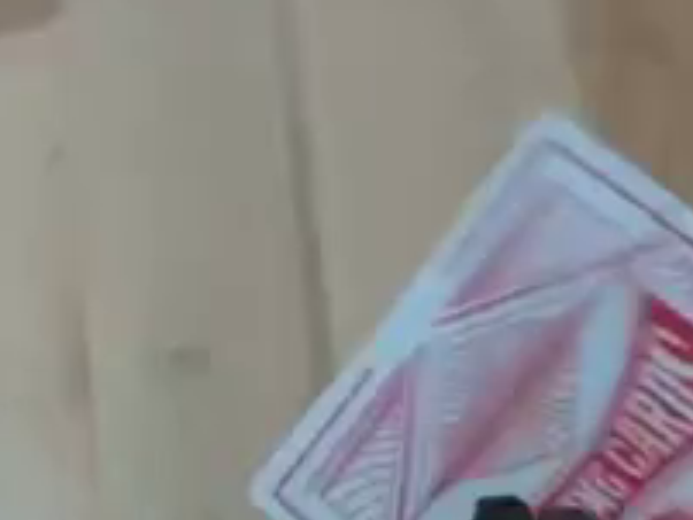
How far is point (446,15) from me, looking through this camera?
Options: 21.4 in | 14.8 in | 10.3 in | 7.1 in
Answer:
7.1 in
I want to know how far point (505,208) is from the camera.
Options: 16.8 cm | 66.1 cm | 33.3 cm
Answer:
16.8 cm
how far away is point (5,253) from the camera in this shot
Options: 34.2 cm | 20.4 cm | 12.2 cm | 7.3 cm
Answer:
20.4 cm
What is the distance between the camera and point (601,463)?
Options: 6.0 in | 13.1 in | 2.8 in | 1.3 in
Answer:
6.0 in
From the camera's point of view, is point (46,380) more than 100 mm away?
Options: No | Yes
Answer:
Yes
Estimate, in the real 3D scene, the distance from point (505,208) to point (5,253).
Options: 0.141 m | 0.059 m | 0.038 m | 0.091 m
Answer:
0.091 m
